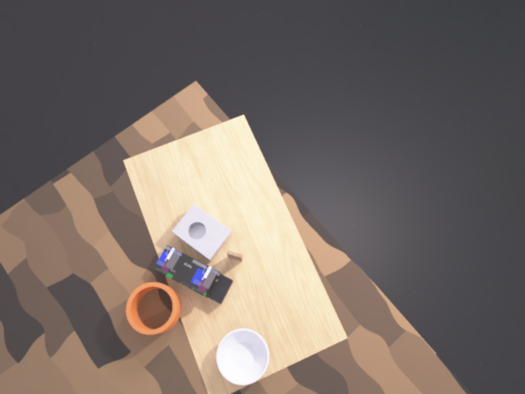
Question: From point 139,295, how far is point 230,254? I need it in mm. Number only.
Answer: 186

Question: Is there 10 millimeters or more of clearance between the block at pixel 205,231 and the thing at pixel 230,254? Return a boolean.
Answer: True

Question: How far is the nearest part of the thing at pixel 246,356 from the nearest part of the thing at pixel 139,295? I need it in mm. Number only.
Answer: 92

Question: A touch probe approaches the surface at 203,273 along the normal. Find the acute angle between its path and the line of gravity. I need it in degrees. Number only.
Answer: 15

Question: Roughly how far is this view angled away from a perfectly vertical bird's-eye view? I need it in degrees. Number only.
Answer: 17

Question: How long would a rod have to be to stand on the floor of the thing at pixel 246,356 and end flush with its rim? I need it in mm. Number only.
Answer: 23

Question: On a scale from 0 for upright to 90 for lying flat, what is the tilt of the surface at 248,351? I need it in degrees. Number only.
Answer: 90

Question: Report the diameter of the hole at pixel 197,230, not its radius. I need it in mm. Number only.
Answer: 35

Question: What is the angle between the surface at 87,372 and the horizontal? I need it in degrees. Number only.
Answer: 0

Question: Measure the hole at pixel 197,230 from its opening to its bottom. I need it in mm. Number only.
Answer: 27

